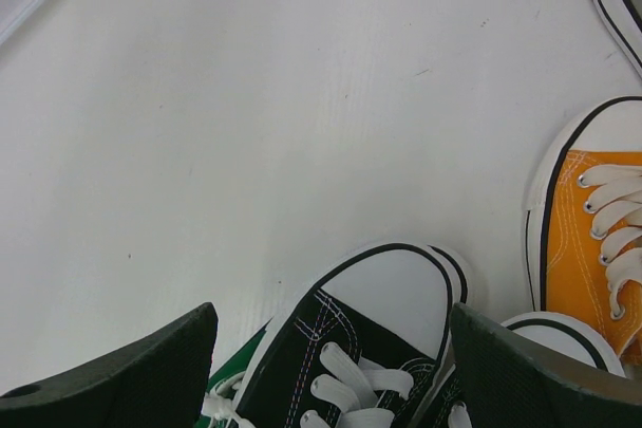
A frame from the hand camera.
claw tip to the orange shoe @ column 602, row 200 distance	187 millimeters
